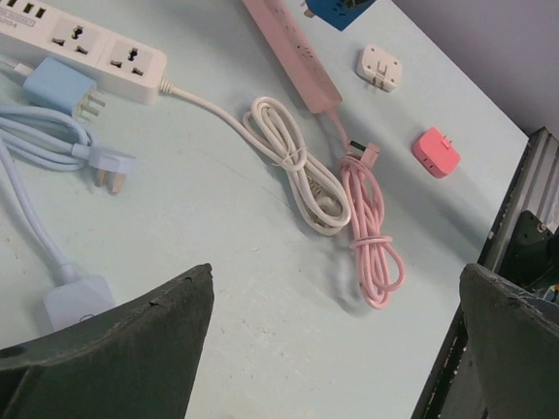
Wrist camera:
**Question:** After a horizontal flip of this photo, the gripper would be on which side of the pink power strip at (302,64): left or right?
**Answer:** Left.

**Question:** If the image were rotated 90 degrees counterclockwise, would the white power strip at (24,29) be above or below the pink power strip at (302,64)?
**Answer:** Below.

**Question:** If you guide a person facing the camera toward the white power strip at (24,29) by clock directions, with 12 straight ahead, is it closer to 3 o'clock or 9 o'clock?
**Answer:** 3 o'clock.

